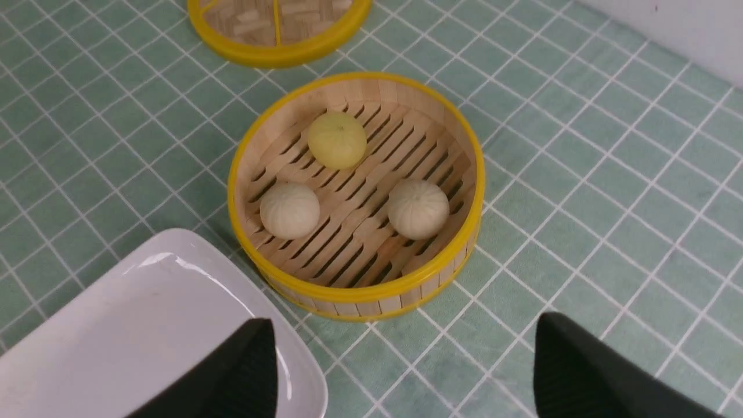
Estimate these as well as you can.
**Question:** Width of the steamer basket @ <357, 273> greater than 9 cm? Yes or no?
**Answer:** Yes

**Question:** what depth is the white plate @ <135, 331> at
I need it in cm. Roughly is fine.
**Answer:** 47 cm

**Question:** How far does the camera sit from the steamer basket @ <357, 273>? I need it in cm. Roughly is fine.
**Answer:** 46 cm

